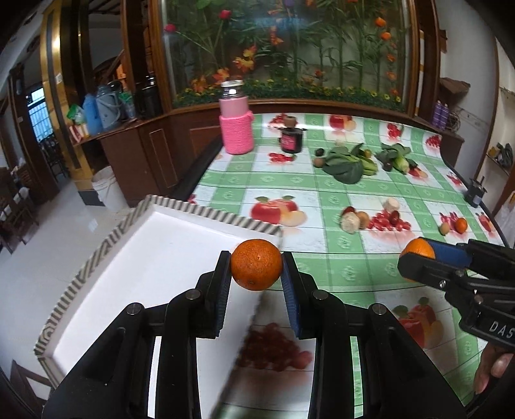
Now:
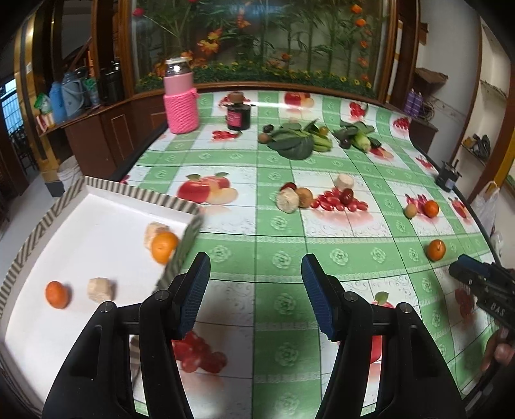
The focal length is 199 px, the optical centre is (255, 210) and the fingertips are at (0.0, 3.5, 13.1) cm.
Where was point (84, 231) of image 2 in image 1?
[155, 249]
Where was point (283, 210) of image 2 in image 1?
[346, 231]
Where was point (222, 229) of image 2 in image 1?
[298, 248]
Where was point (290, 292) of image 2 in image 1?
[358, 299]
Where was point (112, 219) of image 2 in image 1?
[184, 238]
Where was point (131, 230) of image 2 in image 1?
[207, 250]
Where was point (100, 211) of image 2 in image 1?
[170, 230]
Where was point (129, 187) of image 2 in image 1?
[201, 207]
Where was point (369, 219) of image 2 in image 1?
[412, 237]
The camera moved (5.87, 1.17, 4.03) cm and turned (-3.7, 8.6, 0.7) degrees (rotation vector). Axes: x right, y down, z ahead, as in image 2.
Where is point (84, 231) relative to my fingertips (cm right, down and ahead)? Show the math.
Same point in image 1: (155, 249)
Lens distortion: too large to triangulate
Depth ≈ 19.8 cm
Right of the camera ≈ -23.6 cm
Down from the camera ≈ 2.8 cm
Offset = (right, down, depth) - fingertips = (-23.6, 2.8, 19.8) - (0.0, 3.5, 13.1) = (-23.6, -0.7, 6.7) cm
Between the fingers? no
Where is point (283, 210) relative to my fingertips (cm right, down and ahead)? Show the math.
Same point in image 1: (346, 231)
Lens distortion: too large to triangulate
Depth ≈ 25.8 cm
Right of the camera = (x - centre x) × depth / focal length = (283 - 255) × 25.8 / 199 = 3.6 cm
Down from the camera = (y - centre y) × depth / focal length = (210 - 210) × 25.8 / 199 = 0.0 cm
Offset = (right, down, depth) - fingertips = (3.6, 0.0, 25.8) - (0.0, 3.5, 13.1) = (3.6, -3.5, 12.7) cm
Between the fingers? no
